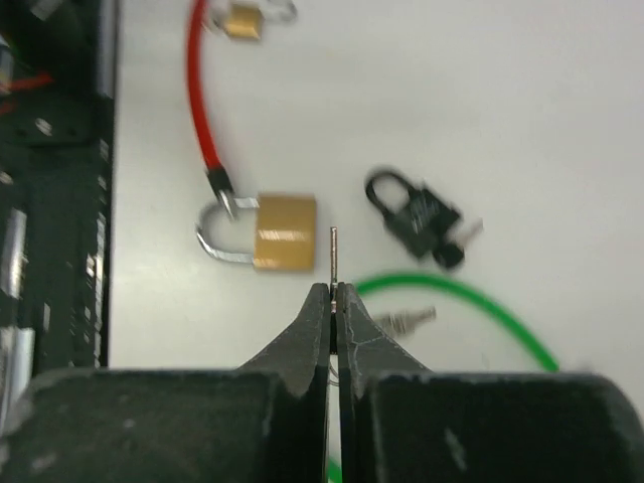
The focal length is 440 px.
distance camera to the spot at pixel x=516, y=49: 47.2 cm
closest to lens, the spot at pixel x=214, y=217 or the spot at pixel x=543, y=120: The spot at pixel x=214, y=217
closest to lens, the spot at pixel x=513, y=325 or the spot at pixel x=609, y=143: The spot at pixel x=513, y=325
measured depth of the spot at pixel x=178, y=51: 42.8 cm
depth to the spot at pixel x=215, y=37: 43.6 cm
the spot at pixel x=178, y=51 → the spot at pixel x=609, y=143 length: 45.3 cm
